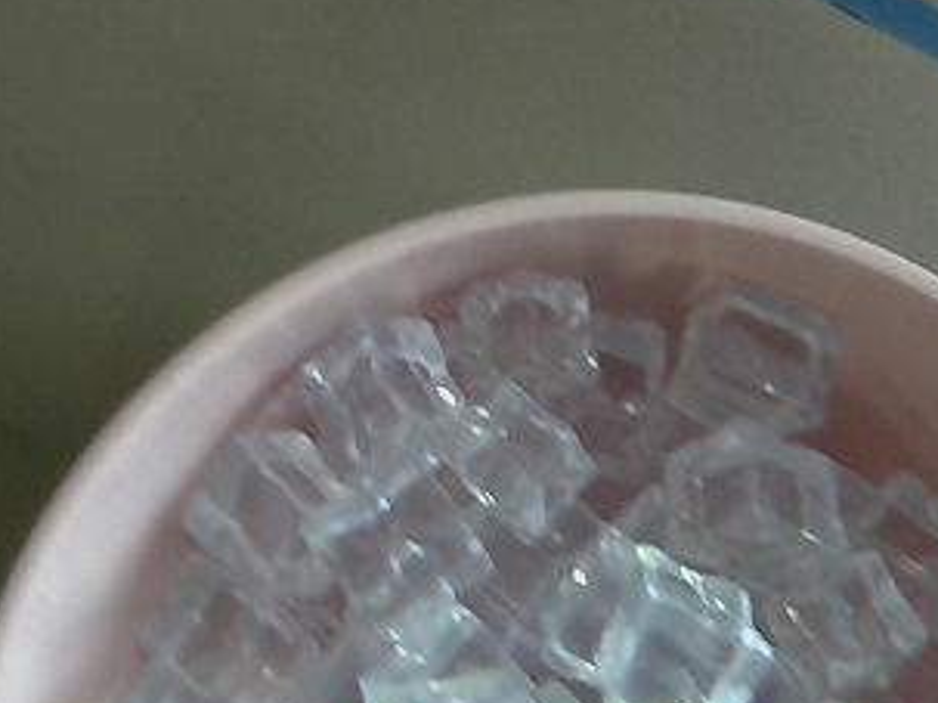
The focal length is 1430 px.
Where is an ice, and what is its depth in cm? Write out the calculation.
Pixel: (759, 354)
Opposite edges: (681, 349), (828, 369)
Apparent span = √((828 − 681)² + (369 − 349)²) = 148 px
Physical span ≈ 2.7 cm
Depth = focal length × physical span ÷ apparent span = 1430 × 2.7 ÷ 148 = 26.1 cm
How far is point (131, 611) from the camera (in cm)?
25.5
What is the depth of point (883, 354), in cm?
25.6
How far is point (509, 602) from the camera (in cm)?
26.4
